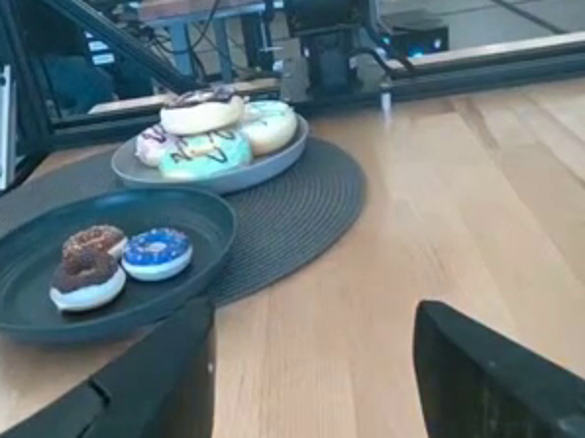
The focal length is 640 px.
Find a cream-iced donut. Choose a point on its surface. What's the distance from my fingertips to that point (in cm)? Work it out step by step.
Where the fingertips would meet: at (312, 347), depth ≈ 10.9 cm
Cream-iced donut: at (205, 110), depth ≈ 57.0 cm
Ahead = object depth - fingertip depth = 57.0 - 10.9 = 46.1 cm
Right of the fingertips ≈ -5.1 cm
Down from the fingertips ≈ -13.2 cm
Total distance = √(ahead² + right² + down²) = √(46.1² + (-5.1)² + (-13.2)²) = 48.2 cm
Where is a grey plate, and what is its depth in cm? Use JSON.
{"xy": [140, 177], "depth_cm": 56.9}
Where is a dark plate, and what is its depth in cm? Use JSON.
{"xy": [12, 268], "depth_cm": 46.7}
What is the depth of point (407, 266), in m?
0.412
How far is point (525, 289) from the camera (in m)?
0.370
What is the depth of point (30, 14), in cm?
71.2
